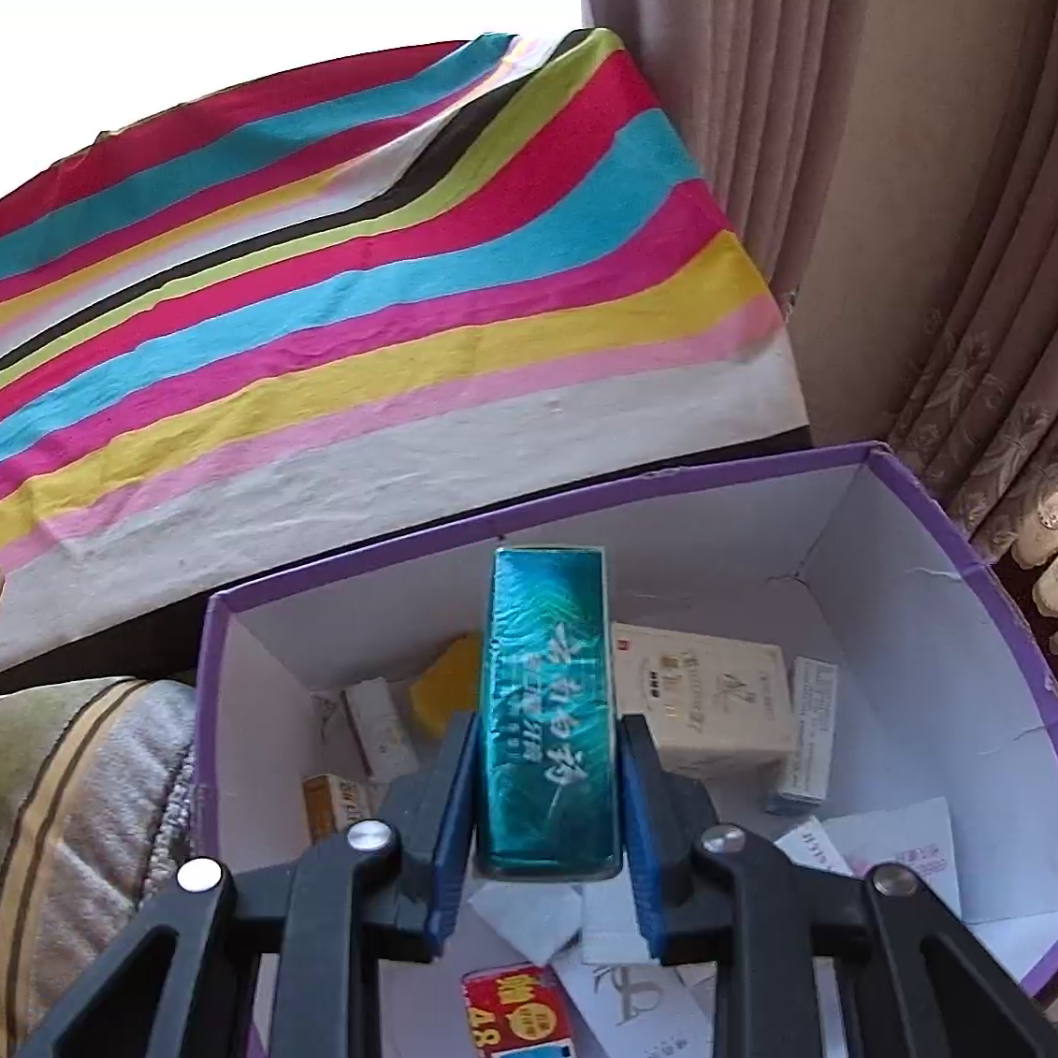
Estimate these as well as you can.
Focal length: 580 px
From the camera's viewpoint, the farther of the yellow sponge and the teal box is the yellow sponge.
